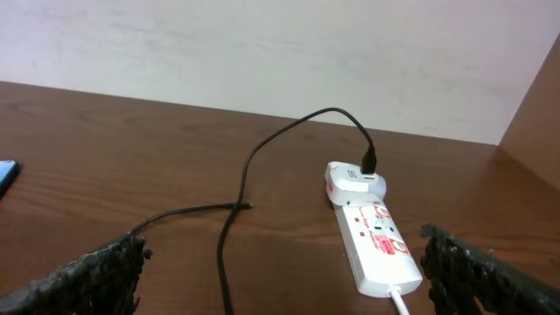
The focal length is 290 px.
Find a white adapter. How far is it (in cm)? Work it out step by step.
Pixel: (347, 182)
Edge pixels: (344, 245), (396, 226)
Span in the image = sqrt((396 - 344)^2 + (245 - 226)^2) = 55 px
Real span: about 6.4 cm
Depth = focal length * real span / span in the image = 290 * 6.4 / 55 = 33.7 cm
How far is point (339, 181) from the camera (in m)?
0.330
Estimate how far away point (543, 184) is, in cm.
50.1
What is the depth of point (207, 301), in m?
0.244
